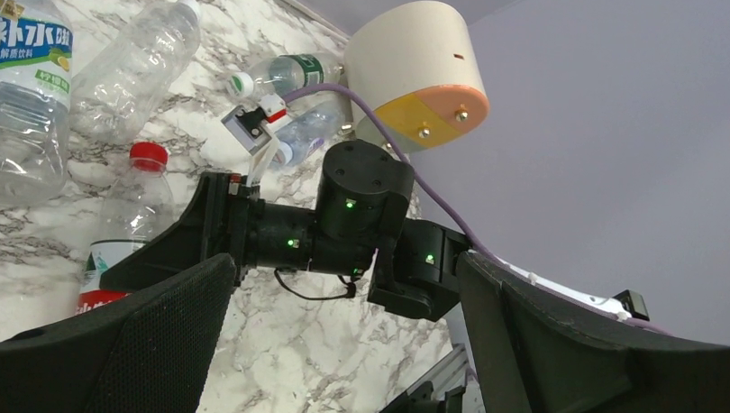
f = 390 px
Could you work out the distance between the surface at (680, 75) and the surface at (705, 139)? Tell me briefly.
About 130 millimeters.
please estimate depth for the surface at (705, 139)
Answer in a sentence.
I'd say 714 millimeters.
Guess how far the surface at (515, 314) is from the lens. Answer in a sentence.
It's 96 millimeters away.
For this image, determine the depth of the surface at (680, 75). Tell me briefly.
736 millimeters.
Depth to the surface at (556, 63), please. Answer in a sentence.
It's roughly 851 millimeters from the lens.
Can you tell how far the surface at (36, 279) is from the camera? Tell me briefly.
Approximately 301 millimeters.
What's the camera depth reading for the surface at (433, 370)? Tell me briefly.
Close to 803 millimeters.
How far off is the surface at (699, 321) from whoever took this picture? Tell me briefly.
Approximately 708 millimeters.
